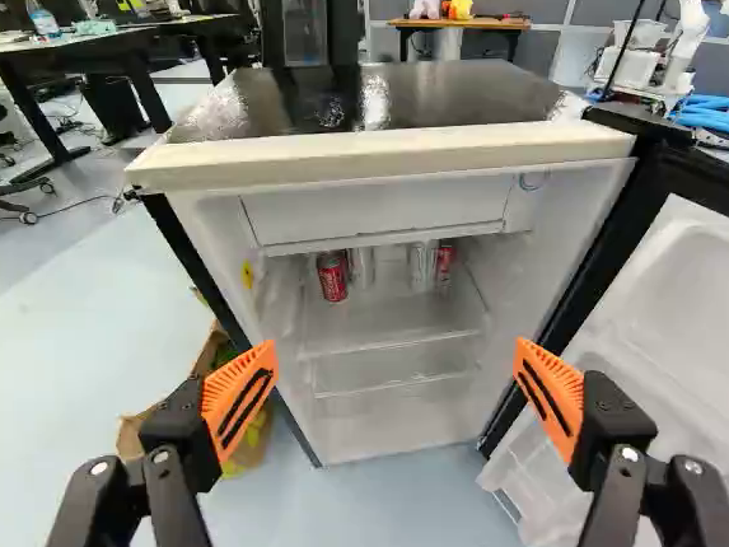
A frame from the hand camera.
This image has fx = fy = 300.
Question: Looking at this photo, what's the depth of the fridge at <382, 154>? Tell me briefly.
Answer: The camera sees the fridge at <382, 154> at a depth of 23.5 centimeters.

Question: Looking at this photo, what's the depth of pixel <350, 218>? Tell me briefly.
Answer: The camera sees pixel <350, 218> at a depth of 38.8 centimeters.

Question: Looking at this photo, what's the depth of pixel <178, 241>? Tell me briefly.
Answer: The camera sees pixel <178, 241> at a depth of 29.1 centimeters.

Question: Looking at this photo, what's the depth of pixel <534, 127>? Tell me briefly.
Answer: The camera sees pixel <534, 127> at a depth of 25.6 centimeters.

Question: Looking at this photo, what's the depth of pixel <375, 467>? Tell me briefly.
Answer: The camera sees pixel <375, 467> at a depth of 76.2 centimeters.

Question: Looking at this photo, what's the depth of pixel <145, 195>? Tell me briefly.
Answer: The camera sees pixel <145, 195> at a depth of 25.7 centimeters.

Question: Kindly provide the distance between the fridge at <382, 154> and pixel <181, 330>. Tell me briefly.
Answer: A string stretched from the fridge at <382, 154> to pixel <181, 330> would measure 118.7 centimeters.

Question: What is the distance between the camera and pixel <181, 330>? Tell me briefly.
Answer: The z-distance from the camera to pixel <181, 330> is 116.3 centimeters.

